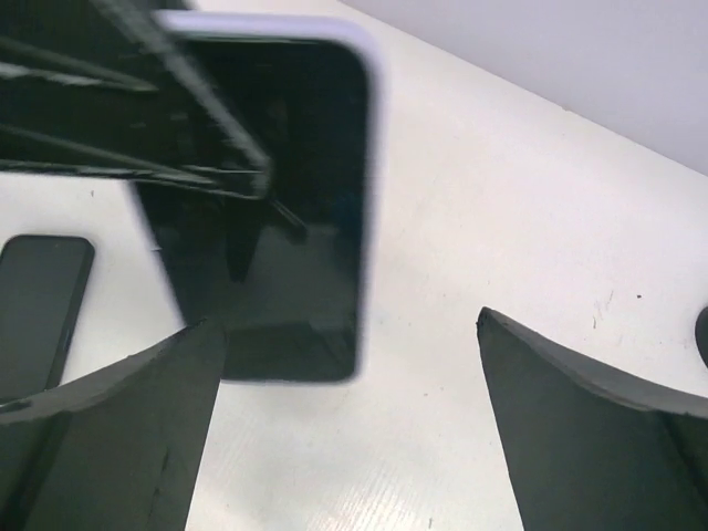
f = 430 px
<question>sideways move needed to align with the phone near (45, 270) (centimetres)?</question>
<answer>Close to 27.6 cm to the left.</answer>
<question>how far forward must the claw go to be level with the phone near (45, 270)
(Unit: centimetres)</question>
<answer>Roughly 16.2 cm ahead of the tips.</answer>
